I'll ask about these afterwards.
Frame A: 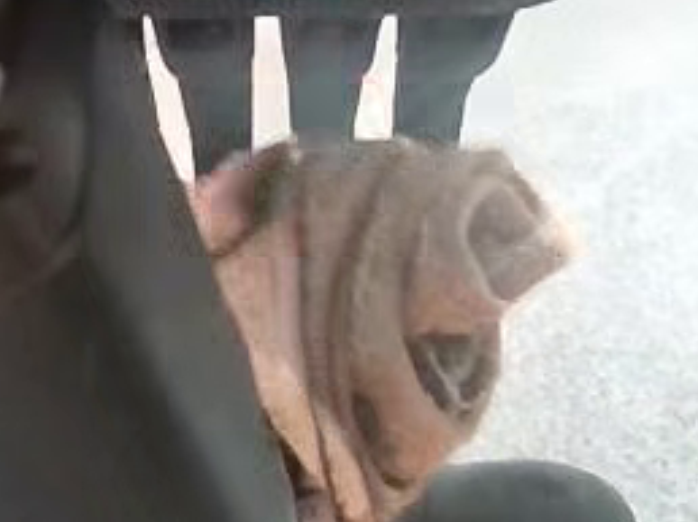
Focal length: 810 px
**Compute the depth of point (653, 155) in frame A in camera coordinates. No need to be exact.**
Seen from the camera, point (653, 155) in frame A lies at a depth of 67cm.

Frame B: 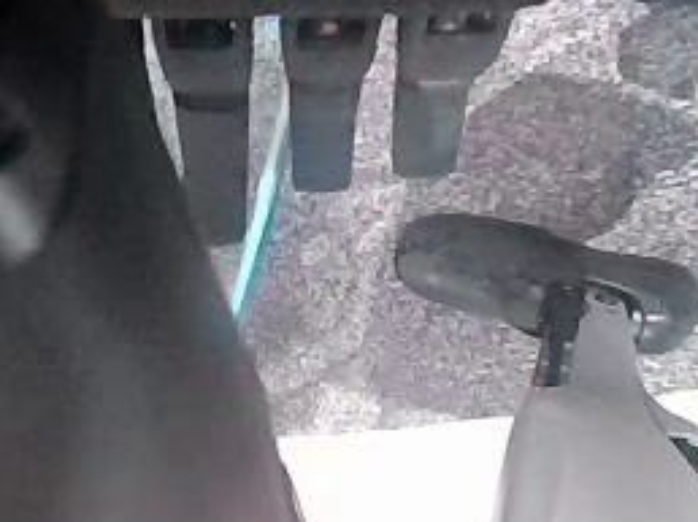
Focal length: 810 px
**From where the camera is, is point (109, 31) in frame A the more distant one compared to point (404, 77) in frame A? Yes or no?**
no

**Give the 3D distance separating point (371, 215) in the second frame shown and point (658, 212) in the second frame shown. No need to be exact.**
The actual distance between point (371, 215) in the second frame shown and point (658, 212) in the second frame shown is close to 21cm.

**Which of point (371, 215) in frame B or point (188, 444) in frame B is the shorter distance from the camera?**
Out of point (371, 215) in frame B and point (188, 444) in frame B, closest to the camera is point (188, 444) in frame B.

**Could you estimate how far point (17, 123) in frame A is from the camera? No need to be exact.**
Point (17, 123) in frame A appears at a camera distance of 6cm.

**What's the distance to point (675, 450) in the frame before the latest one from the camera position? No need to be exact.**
Seen from the camera, point (675, 450) in the frame before the latest one lies at a depth of 51cm.

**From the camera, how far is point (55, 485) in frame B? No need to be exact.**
From the lens, point (55, 485) in frame B is about 8cm away.

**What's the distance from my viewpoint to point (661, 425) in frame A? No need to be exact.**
The estimated depth of point (661, 425) in frame A from the camera is 52cm.

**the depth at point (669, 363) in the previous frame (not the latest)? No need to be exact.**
The z-distance from the camera to point (669, 363) in the previous frame (not the latest) is 54cm.

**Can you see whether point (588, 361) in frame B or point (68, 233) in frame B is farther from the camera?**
Between point (68, 233) in frame B and point (588, 361) in frame B, the one that lies farther from the camera is point (588, 361) in frame B.

